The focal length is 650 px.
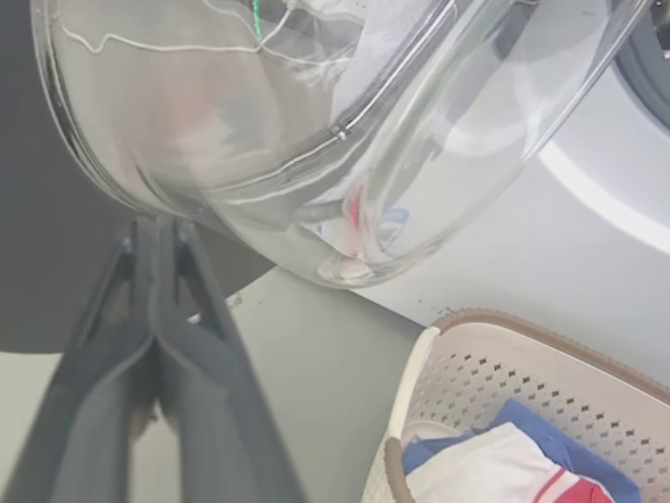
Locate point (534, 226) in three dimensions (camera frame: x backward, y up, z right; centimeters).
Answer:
(-61.7, 2.3, 16.7)

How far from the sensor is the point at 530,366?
24.74 inches

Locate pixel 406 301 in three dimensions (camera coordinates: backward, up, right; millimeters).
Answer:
(-725, -52, 70)

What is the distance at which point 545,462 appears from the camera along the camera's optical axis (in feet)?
1.864

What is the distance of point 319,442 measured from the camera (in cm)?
64.1

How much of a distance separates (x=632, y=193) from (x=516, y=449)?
0.744ft

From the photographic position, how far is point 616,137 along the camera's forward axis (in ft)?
1.852

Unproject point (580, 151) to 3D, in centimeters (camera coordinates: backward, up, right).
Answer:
(-57.8, 8.2, 19.4)

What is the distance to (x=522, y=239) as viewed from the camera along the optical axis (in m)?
0.630

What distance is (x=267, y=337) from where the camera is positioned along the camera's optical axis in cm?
70.8

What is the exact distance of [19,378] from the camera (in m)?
0.592

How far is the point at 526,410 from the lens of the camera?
2.079ft

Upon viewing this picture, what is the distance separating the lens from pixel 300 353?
707 millimetres
